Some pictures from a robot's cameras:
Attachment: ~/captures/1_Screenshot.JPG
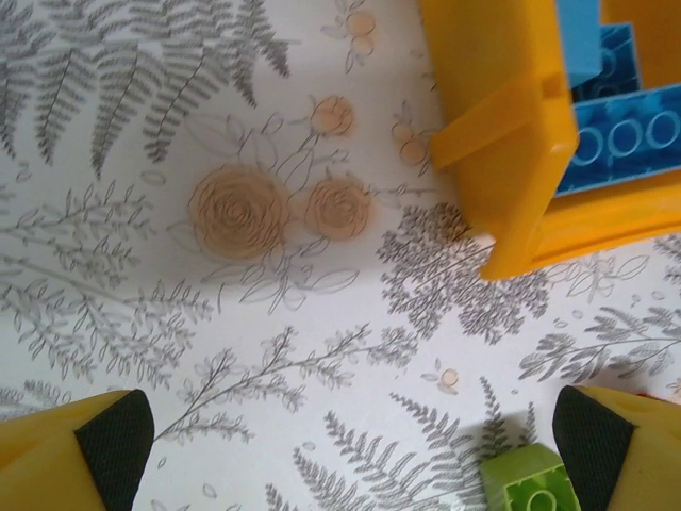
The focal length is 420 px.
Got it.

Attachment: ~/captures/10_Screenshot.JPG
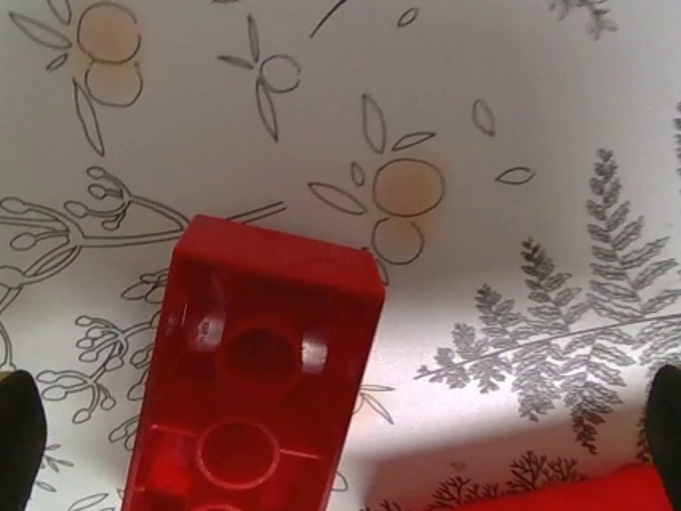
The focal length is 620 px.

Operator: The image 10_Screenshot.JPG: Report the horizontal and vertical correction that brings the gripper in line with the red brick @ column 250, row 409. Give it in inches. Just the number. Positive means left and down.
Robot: 0.6, 0.2
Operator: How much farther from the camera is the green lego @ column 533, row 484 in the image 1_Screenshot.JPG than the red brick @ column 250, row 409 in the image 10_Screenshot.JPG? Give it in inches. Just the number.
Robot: 2.9
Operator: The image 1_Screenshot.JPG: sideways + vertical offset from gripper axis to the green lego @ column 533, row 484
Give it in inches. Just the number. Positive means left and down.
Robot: -3.0, 3.5
